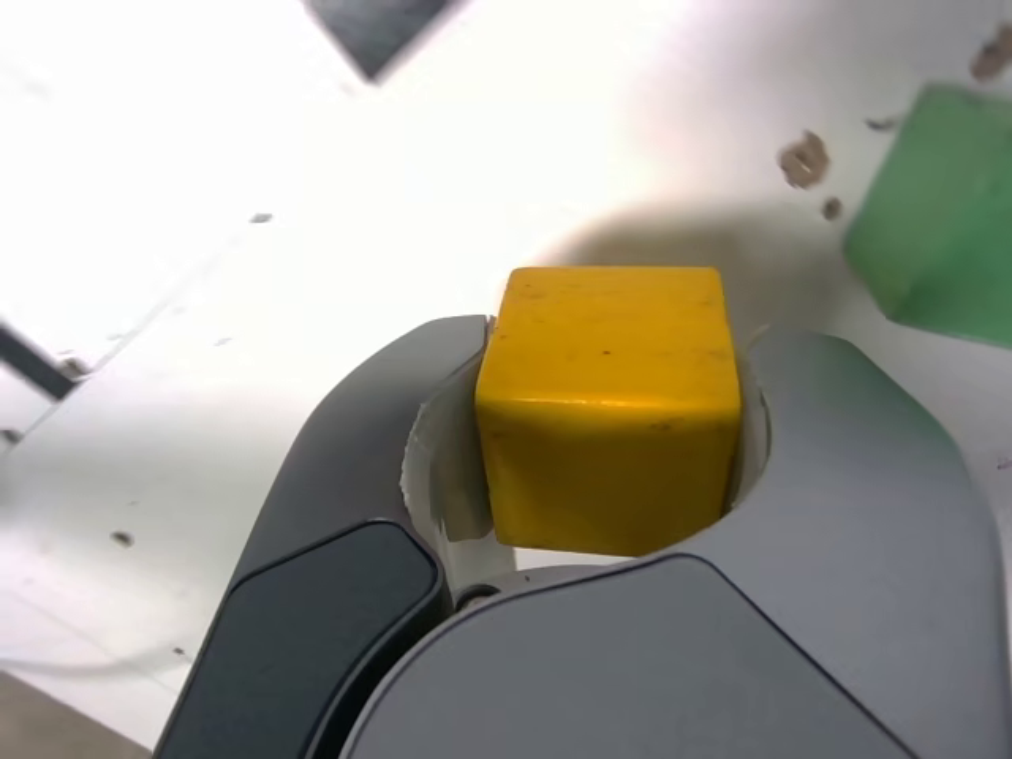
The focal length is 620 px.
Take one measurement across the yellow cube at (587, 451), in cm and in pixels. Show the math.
Physical size ≈ 5.3 cm
Edge pixels: (587, 268), (587, 552)
Size in pixels = 552 − 268 = 284 px
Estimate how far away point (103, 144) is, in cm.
17.5
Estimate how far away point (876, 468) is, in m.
0.070
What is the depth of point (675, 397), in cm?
9.1
